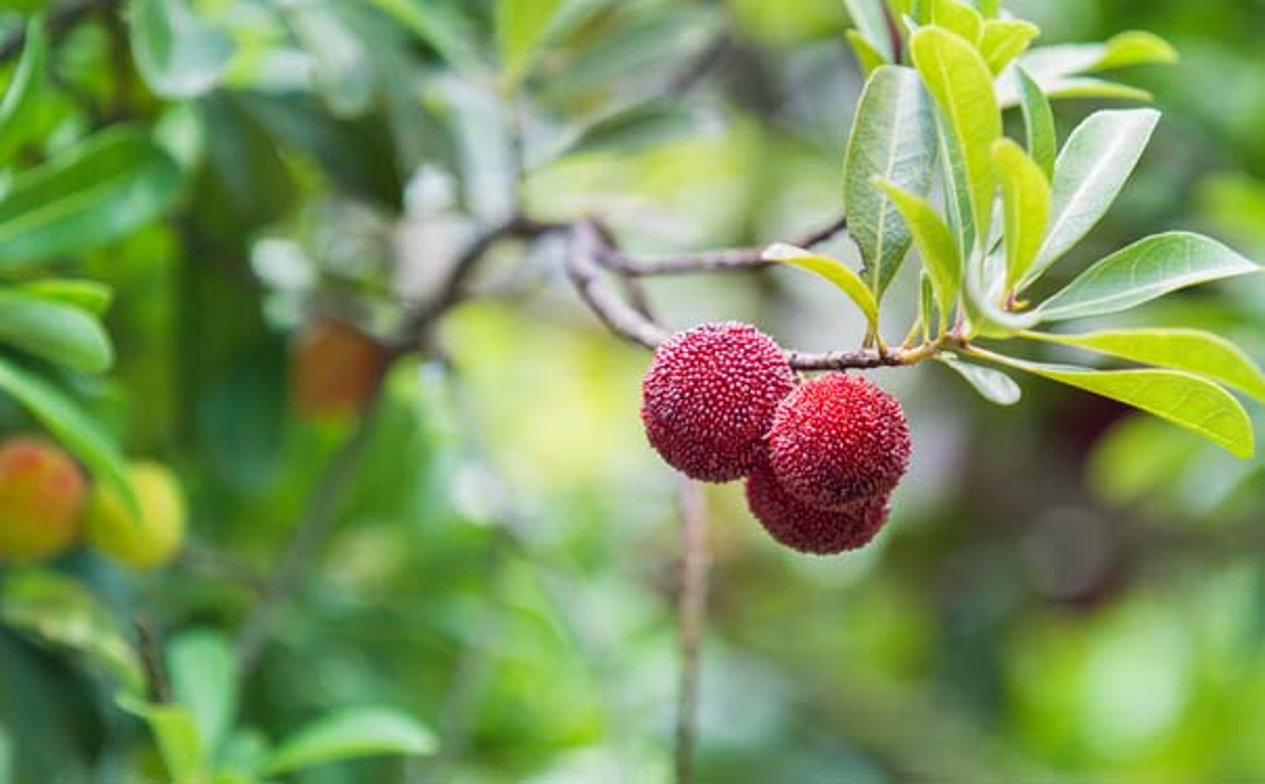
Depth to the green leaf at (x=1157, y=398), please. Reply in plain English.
It's roughly 37.7 centimetres from the lens.

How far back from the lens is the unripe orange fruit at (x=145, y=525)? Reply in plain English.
About 52.5 centimetres from the camera.

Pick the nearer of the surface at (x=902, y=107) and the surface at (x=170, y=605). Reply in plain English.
the surface at (x=902, y=107)

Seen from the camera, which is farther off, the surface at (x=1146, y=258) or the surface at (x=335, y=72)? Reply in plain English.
I think the surface at (x=335, y=72).

